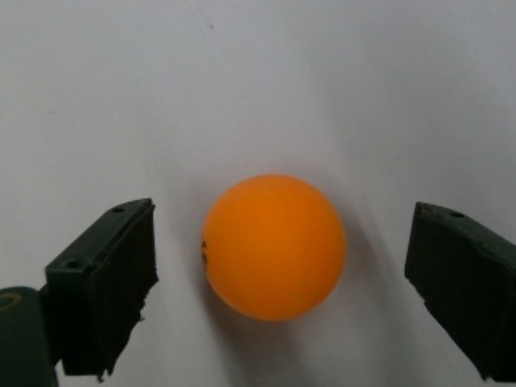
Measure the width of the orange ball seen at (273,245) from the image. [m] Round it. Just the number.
0.04
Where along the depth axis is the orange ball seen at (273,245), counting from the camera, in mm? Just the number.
85
